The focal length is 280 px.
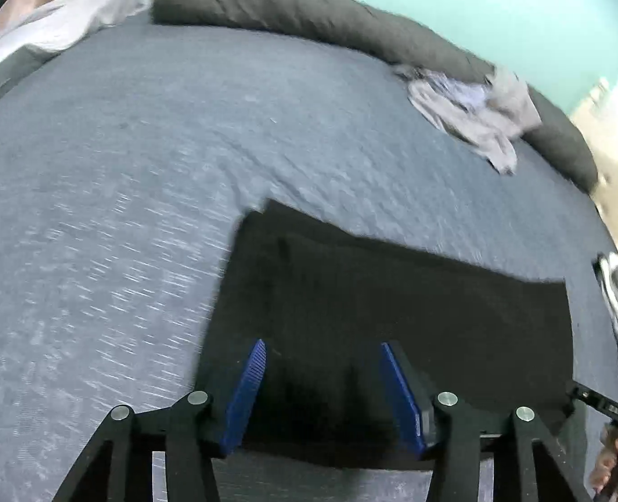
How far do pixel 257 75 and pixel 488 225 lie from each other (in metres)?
0.390

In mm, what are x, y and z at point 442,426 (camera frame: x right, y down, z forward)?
(39, 51, 62)

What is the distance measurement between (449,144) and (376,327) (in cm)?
36.7

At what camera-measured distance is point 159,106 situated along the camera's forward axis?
0.860ft

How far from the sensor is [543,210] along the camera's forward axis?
419 millimetres

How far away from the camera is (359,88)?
0.406m

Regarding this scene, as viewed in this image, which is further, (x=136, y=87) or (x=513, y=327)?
(x=136, y=87)

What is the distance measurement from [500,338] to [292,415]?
0.192 metres

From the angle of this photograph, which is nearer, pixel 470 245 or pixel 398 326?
pixel 398 326

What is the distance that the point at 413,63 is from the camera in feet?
1.922

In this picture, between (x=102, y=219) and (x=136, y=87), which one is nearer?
(x=102, y=219)

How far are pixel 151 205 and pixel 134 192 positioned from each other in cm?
2.5

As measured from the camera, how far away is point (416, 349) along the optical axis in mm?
174

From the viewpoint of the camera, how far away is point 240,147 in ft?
0.812

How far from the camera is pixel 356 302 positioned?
184 mm

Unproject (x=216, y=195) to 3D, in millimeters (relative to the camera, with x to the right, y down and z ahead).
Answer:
(-74, -45, 209)

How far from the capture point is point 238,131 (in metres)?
0.261

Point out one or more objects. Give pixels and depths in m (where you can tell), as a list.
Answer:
- crumpled grey garment (474, 107): 0.525 m
- grey-blue bed sheet (118, 179): 0.194 m
- rolled dark grey comforter (275, 3)
- black garment (411, 305): 0.194 m
- turquoise wall (478, 12)
